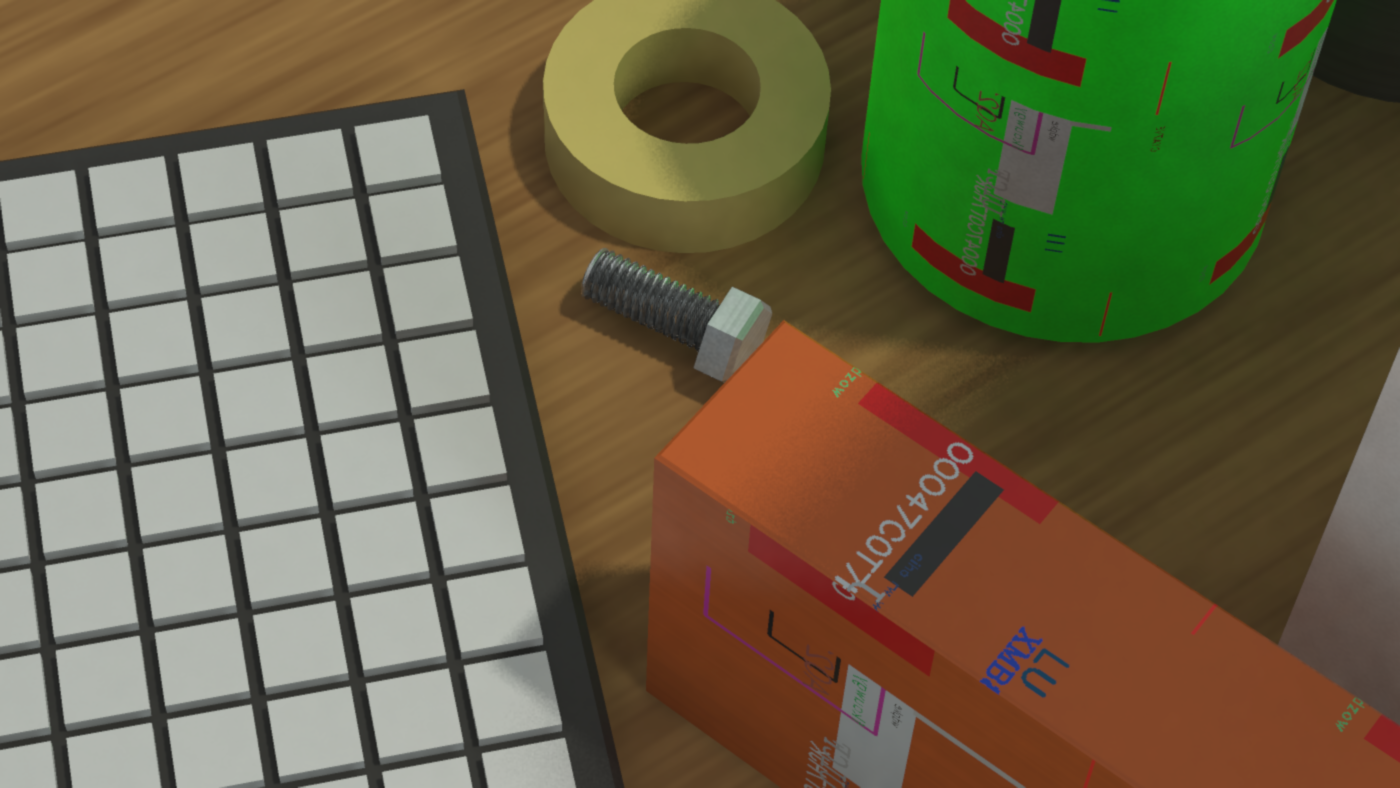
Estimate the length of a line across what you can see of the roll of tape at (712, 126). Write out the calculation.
Actual size ~ 6.1 cm
Endpoints: (544, 126), (826, 126)
Size in the image = 826 - 544 = 282 px
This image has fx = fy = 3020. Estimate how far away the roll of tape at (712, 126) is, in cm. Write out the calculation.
Depth = focal length * actual size / size in the image = 3020 * 6.1 / 282 = 65.3 cm
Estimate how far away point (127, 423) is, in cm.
60.8
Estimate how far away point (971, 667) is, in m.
0.502
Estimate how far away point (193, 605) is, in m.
0.586
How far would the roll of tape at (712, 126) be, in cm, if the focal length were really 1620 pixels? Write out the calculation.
Depth = focal length * actual size / size in the image = 1620 * 6.1 / 282 = 35.0 cm
